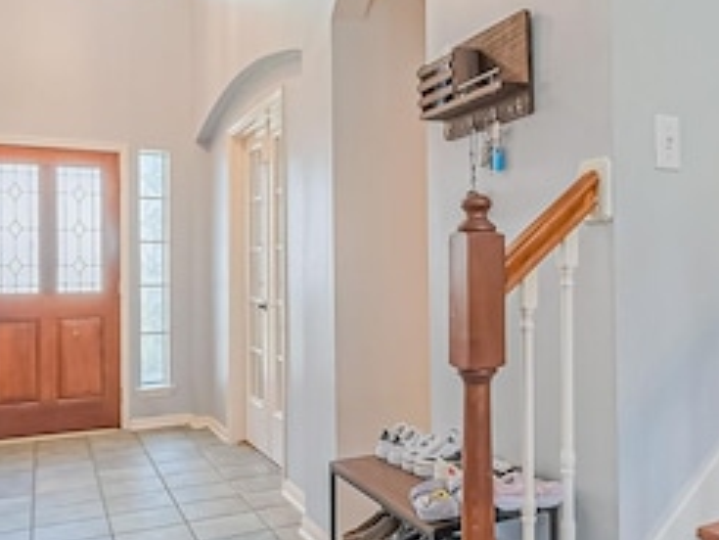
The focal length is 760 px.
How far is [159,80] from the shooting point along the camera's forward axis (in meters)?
6.25

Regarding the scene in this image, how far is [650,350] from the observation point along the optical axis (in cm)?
156

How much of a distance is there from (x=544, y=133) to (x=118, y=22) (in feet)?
17.0

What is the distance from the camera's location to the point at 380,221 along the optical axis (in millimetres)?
3287

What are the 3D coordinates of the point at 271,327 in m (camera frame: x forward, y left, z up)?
(4.79, 0.48, -0.34)

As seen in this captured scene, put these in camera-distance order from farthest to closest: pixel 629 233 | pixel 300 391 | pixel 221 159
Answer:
1. pixel 221 159
2. pixel 300 391
3. pixel 629 233

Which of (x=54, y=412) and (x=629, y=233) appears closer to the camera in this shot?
(x=629, y=233)

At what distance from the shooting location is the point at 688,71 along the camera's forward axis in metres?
1.61

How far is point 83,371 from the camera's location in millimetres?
6062

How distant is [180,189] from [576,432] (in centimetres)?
513

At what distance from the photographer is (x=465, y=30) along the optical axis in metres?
2.10

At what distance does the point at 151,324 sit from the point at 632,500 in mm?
5171

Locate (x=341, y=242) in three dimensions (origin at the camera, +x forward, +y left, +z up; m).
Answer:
(3.25, 0.04, 0.12)

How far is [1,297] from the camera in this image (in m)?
5.93

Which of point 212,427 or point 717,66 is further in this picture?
point 212,427

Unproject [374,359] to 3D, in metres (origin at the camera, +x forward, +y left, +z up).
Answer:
(3.27, -0.09, -0.38)

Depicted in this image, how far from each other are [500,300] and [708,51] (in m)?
0.81

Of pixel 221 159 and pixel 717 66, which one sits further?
pixel 221 159

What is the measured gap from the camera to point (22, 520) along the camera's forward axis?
13.2 feet

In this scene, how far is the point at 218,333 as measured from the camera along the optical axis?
5.94 metres

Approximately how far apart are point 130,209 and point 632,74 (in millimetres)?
5135

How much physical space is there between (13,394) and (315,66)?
3.72 metres

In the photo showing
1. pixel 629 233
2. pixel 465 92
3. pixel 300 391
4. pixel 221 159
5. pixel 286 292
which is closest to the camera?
pixel 629 233
